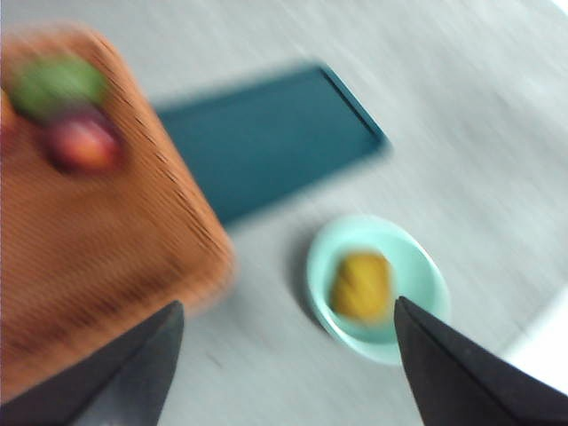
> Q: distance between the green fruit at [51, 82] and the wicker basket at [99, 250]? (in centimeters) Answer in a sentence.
The straight-line distance between the green fruit at [51, 82] and the wicker basket at [99, 250] is 14.9 cm.
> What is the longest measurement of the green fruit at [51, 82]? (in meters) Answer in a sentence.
At full length, the green fruit at [51, 82] measures close to 0.076 m.
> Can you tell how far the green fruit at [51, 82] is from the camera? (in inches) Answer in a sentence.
The estimated depth of the green fruit at [51, 82] from the camera is 13.4 in.
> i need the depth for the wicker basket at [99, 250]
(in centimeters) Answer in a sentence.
The estimated depth of the wicker basket at [99, 250] from the camera is 33.4 cm.
